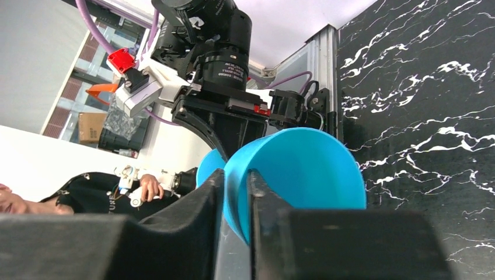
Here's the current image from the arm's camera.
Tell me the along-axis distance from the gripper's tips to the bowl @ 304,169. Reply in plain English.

Measured along the approach axis, the fingertips are short of the bowl @ 304,169 by 2.1 centimetres.

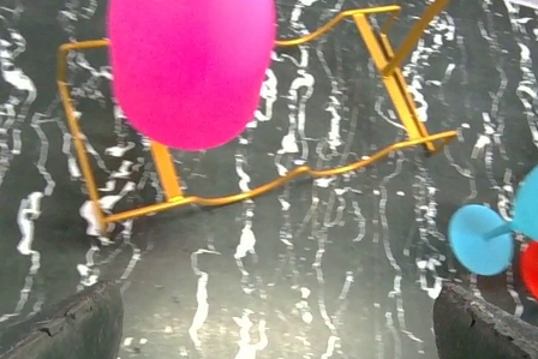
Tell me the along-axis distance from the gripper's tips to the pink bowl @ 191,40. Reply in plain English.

Measured along the approach axis, the fingertips are short of the pink bowl @ 191,40 by 11.8 centimetres.

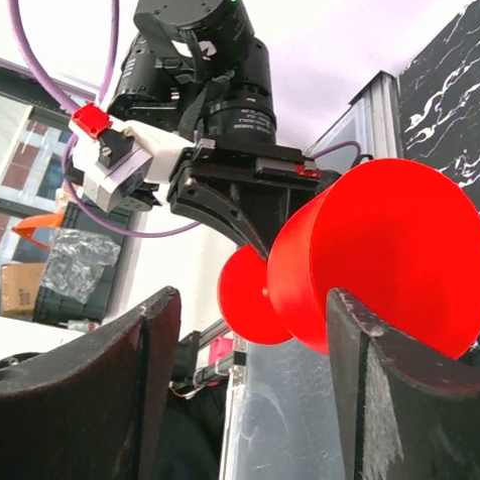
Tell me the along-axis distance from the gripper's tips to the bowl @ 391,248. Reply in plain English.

Measured along the approach axis, the fingertips are short of the bowl @ 391,248 by 3.0 centimetres.

